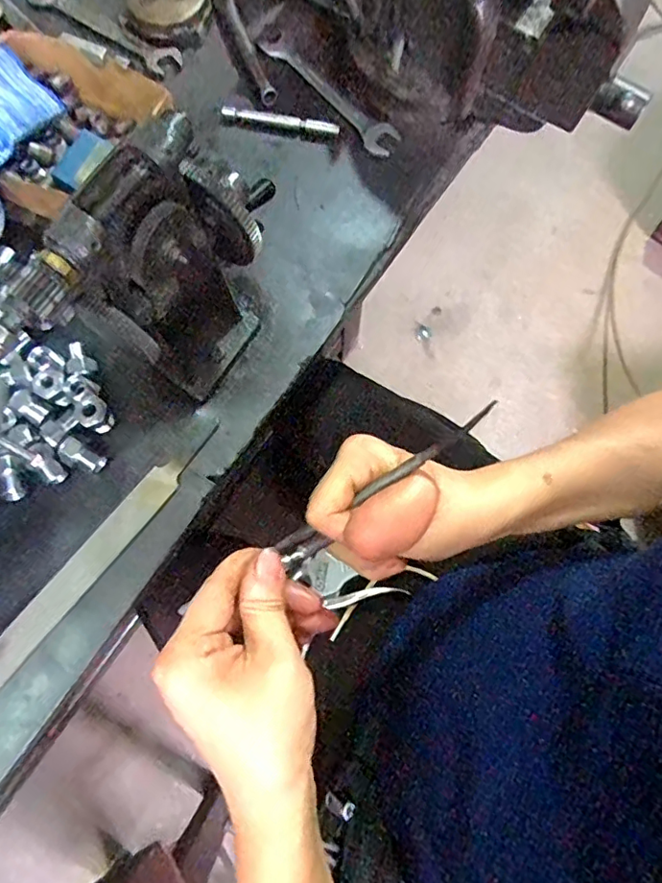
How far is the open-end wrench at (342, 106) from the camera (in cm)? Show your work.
Opposite edges: (267, 38), (389, 155)
Real span parallel to the image plane ≈ 15.6 cm
Span in pixels = sqrt((389 - 267)^2 + (155 - 38)^2) = 169 px
Focal length ≈ 550 px
Depth = focal length * real span / span in pixels = 550 * 15.6 / 169 = 50.8 cm
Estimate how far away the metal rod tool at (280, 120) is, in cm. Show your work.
Opposite edges: (219, 112), (340, 132)
Real span parallel to the image plane ≈ 11.0 cm
Span in pixels = sqrt((340 - 219)^2 + (132 - 112)^2) = 123 px
Depth = focal length * real span / span in pixels = 550 * 11.0 / 123 = 49.2 cm
